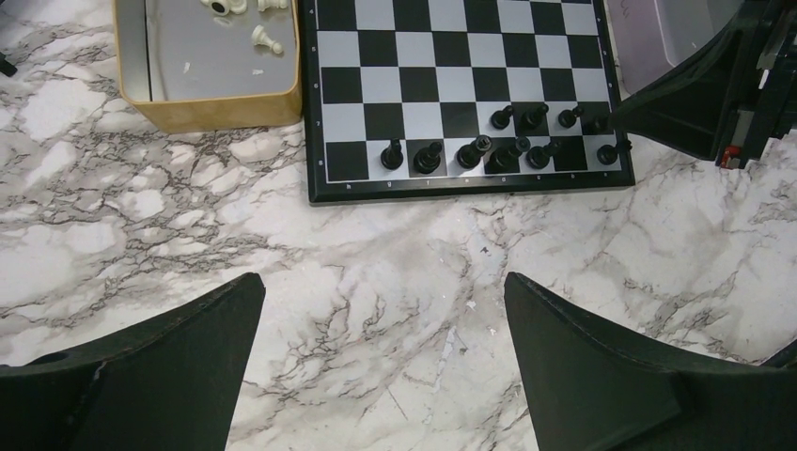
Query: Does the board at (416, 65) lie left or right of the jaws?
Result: right
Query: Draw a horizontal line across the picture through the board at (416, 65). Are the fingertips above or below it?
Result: below
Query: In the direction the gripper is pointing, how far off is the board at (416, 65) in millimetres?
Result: 241 millimetres
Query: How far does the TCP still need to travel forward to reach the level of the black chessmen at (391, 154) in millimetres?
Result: 156 millimetres
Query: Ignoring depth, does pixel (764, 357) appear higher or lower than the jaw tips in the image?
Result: lower
